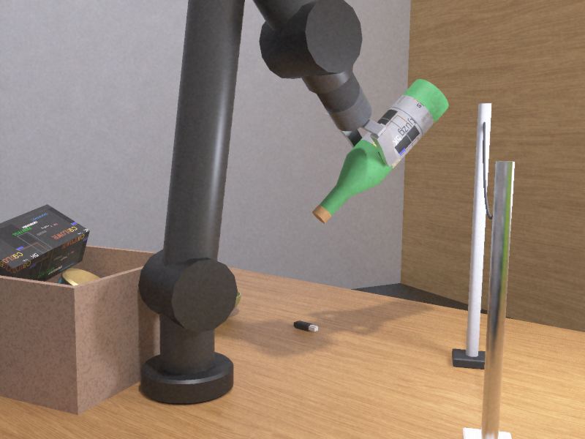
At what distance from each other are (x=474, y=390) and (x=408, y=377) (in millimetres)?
100

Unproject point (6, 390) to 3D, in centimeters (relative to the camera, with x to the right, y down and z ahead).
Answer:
(-39.7, 23.7, 86.2)

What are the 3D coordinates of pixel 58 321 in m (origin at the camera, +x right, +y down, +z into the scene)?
(-0.306, 0.133, 0.809)

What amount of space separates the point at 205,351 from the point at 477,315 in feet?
1.454

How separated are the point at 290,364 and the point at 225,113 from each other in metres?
0.421

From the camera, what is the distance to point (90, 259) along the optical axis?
1101mm

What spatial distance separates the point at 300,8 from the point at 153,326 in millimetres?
516

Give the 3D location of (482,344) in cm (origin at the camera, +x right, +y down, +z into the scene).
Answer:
(34.4, 22.7, 112.1)

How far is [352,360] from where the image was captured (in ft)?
3.387

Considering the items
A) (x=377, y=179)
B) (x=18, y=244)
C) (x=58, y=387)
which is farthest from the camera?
(x=377, y=179)

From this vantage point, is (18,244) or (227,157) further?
(18,244)

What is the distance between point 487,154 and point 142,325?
593 millimetres

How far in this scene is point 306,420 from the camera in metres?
0.807

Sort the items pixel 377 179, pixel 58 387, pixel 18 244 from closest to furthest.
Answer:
pixel 58 387 < pixel 18 244 < pixel 377 179

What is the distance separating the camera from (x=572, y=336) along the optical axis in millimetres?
1176

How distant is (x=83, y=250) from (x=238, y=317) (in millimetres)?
365

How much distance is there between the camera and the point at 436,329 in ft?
3.970

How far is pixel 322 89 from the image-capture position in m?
0.917

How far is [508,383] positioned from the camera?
94.4 centimetres

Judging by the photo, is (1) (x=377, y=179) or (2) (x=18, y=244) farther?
(1) (x=377, y=179)

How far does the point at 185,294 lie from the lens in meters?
0.830

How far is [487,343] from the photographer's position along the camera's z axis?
701 millimetres
